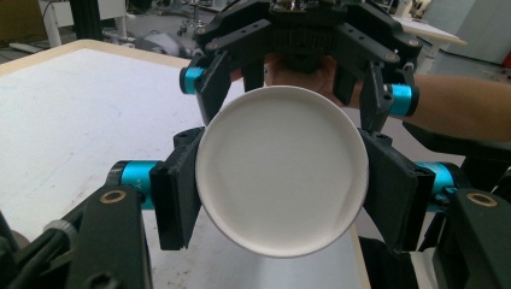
The span of the white paper cup at (282, 166) from edge to edge is 2.3 inches.
The white paper cup at (282, 166) lies at roughly 3.6 inches from the camera.
